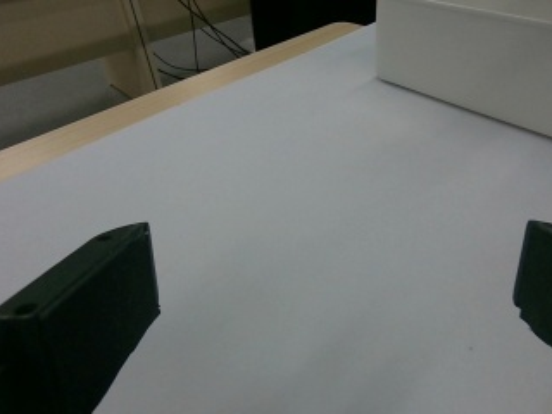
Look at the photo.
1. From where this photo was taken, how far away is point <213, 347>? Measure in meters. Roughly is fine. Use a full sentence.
The z-distance from the camera to point <213, 347> is 0.20 m.
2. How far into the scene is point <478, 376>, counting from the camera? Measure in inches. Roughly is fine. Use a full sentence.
The range from the camera to point <478, 376> is 7 in.
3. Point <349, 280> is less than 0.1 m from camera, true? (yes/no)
No
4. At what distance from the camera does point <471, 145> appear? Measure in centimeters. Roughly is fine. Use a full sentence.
The camera is separated from point <471, 145> by 33 cm.
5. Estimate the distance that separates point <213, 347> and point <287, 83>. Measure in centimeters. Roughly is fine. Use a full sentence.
The estimated distance from point <287, 83> to point <213, 347> is 33 cm.
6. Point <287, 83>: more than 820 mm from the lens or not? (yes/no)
No
